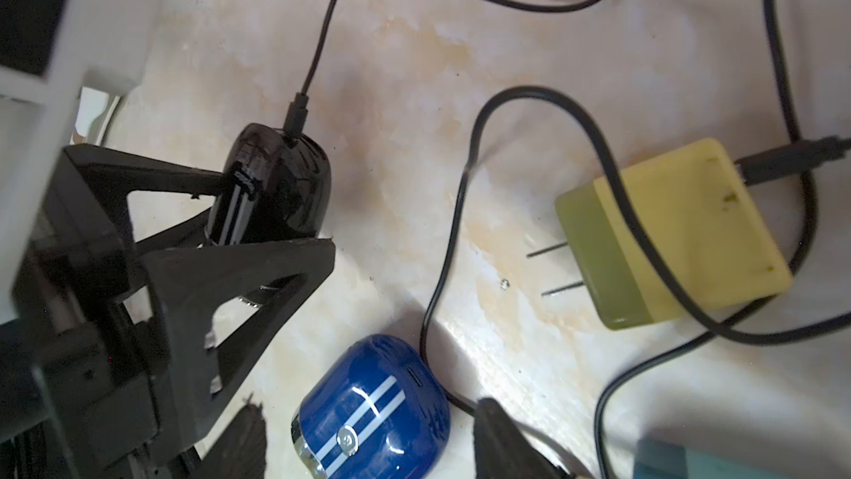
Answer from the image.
Q: When the yellow adapter at x=676, y=230 is pulled away from the blue shaver at x=370, y=450, which side of the yellow adapter at x=676, y=230 goes last, right or left?
(a) left (b) right
A: (a)
Q: For a person facing the camera, which one is on their left, the blue shaver at x=370, y=450 or the yellow adapter at x=676, y=230?
(a) the blue shaver (b) the yellow adapter
A: (b)
Q: Pulled directly away from the camera, would the yellow adapter at x=676, y=230 lead the way ahead of the blue shaver at x=370, y=450?
(a) yes (b) no
A: (b)
Q: In pixel coordinates where y counts downward from the top row, which of the blue shaver at x=370, y=450 or the yellow adapter at x=676, y=230 has the larger y value?
(a) the yellow adapter (b) the blue shaver
A: (b)
